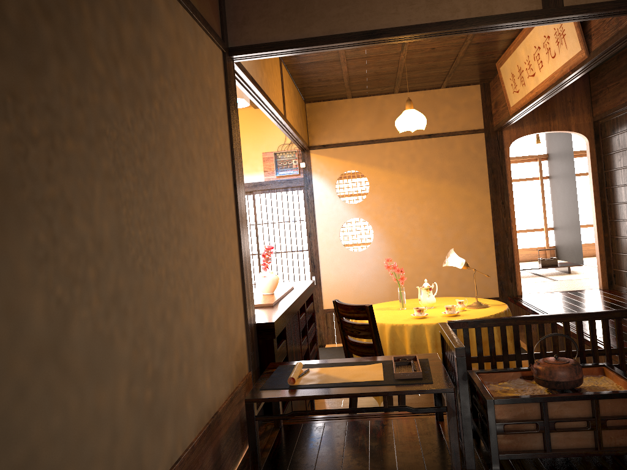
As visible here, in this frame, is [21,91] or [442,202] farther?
[442,202]

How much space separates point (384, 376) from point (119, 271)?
141 centimetres

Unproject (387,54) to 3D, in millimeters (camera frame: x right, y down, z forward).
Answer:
(702, -1560, 5124)

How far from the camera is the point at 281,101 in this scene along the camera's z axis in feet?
15.7

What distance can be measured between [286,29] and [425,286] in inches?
104

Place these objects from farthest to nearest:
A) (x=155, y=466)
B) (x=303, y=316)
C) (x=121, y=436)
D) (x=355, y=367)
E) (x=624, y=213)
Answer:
1. (x=624, y=213)
2. (x=303, y=316)
3. (x=355, y=367)
4. (x=155, y=466)
5. (x=121, y=436)

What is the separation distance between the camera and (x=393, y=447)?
2.49 m

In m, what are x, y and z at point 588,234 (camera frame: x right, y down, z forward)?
(7.38, 0.41, 14.59)

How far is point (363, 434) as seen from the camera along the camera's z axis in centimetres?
268

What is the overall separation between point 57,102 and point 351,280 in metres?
5.69

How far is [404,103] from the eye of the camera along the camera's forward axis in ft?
22.0

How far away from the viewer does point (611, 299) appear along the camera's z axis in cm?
577

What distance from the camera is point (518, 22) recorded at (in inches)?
110

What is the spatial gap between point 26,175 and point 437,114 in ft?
19.8

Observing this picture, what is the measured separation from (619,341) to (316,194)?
4462 millimetres

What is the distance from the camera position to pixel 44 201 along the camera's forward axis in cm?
118

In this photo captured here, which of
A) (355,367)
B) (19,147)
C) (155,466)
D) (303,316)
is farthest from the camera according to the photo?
(303,316)

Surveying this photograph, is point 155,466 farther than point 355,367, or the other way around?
point 355,367

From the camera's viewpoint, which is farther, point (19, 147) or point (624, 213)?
point (624, 213)

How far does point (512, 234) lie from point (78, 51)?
6.01 m

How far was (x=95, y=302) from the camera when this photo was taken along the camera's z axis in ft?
4.45

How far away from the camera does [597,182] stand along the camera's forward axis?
6.45 m

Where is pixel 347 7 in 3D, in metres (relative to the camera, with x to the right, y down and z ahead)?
(0.18, -1.13, 2.89)
